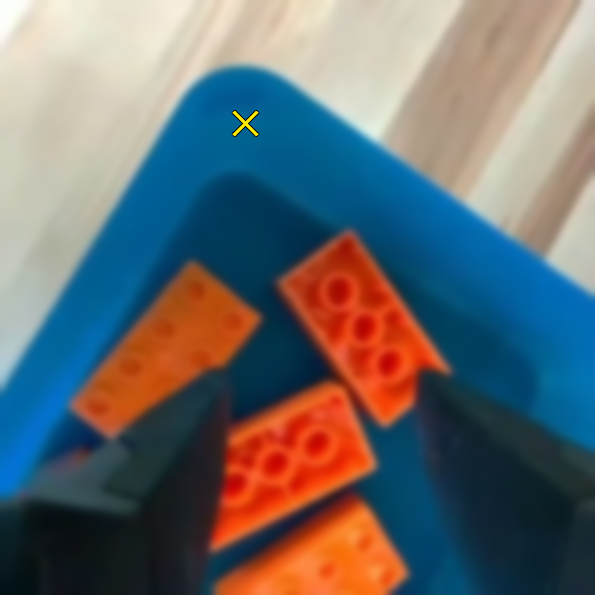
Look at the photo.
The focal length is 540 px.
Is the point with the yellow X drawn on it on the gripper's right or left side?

left

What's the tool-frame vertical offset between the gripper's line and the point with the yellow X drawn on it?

0.051 m up

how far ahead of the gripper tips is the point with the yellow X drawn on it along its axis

0.076 m

